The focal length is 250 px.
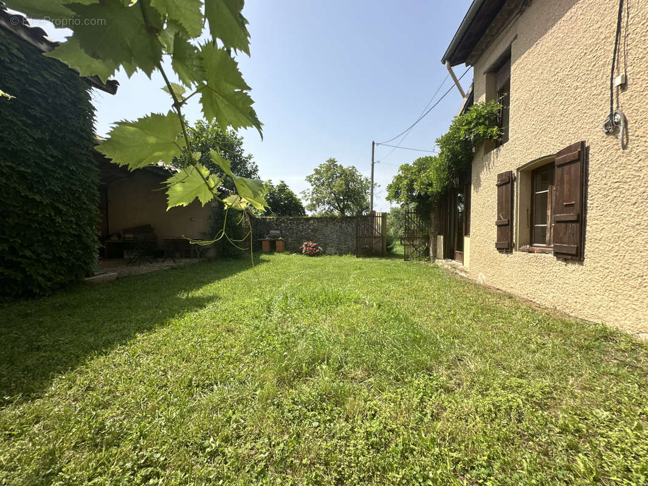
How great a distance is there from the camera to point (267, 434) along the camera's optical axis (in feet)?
5.12

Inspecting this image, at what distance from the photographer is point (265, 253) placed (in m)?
11.5

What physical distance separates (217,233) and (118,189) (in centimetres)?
411

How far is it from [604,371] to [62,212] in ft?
24.0

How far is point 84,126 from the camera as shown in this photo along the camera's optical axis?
175 inches

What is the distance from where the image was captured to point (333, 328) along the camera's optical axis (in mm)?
2957

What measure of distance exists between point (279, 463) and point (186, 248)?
9.63 m

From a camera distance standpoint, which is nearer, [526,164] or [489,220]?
[526,164]

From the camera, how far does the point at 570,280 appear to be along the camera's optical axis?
3311 millimetres

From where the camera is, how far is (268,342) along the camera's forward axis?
264 centimetres

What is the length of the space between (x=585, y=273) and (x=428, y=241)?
248 inches

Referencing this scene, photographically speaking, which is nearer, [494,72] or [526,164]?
[526,164]

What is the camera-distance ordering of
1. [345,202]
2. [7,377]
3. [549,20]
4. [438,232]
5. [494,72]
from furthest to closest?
[345,202]
[438,232]
[494,72]
[549,20]
[7,377]

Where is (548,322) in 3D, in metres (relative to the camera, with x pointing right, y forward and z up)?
(2.77, 3.04, -0.98)

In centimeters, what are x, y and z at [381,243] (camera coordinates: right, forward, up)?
(252, 1078, -1)

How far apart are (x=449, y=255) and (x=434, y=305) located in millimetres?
5208

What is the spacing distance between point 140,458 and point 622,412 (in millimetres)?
3053

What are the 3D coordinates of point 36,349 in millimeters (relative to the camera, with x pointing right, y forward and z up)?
(-2824, 2414, -1049)

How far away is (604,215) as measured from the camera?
9.41 ft

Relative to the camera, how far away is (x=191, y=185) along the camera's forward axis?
617 mm

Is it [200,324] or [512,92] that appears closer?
[200,324]

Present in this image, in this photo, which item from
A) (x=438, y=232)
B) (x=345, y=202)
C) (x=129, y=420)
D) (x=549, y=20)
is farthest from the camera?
(x=345, y=202)

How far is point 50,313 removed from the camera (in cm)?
330
